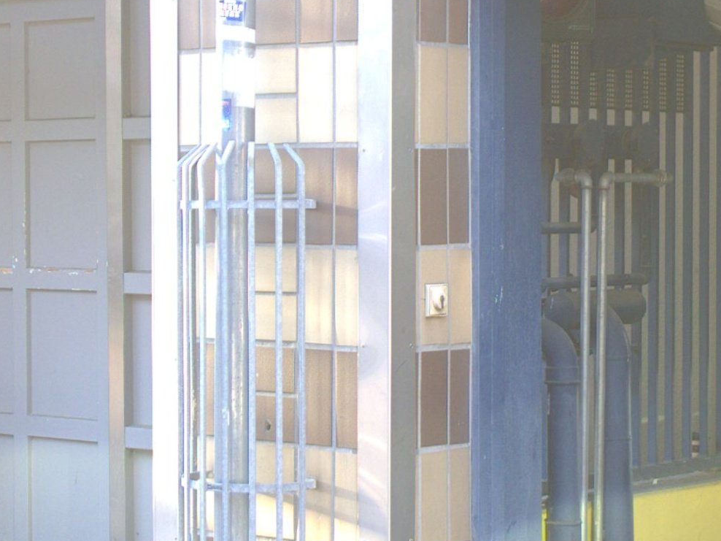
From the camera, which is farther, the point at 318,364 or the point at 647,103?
the point at 647,103

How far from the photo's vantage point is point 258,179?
6.23 metres

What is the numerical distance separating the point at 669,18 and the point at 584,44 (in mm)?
408

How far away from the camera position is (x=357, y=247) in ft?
20.4

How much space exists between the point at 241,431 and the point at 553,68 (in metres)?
1.35

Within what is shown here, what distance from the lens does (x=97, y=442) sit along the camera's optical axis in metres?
8.93

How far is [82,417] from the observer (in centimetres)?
897

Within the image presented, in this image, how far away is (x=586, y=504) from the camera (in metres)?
7.08

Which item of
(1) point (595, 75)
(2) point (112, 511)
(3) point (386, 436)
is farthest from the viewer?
(2) point (112, 511)

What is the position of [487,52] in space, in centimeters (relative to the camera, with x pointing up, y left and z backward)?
(55, -32, -637)

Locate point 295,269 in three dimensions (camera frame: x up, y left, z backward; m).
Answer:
(0.00, 0.16, -6.30)

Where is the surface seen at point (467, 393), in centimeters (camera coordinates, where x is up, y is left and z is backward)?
(-31, -27, -629)

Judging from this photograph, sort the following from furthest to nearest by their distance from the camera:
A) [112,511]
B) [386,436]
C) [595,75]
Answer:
[112,511], [595,75], [386,436]

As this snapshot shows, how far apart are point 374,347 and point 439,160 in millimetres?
492

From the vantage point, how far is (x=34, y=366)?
908cm

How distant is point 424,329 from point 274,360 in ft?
1.48

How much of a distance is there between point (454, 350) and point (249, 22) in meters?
0.97

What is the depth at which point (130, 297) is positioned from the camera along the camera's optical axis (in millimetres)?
8649

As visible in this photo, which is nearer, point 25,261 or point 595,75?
point 595,75

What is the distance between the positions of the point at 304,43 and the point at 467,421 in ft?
3.42

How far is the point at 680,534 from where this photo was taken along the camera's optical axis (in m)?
7.73

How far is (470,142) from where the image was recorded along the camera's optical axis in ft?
20.7
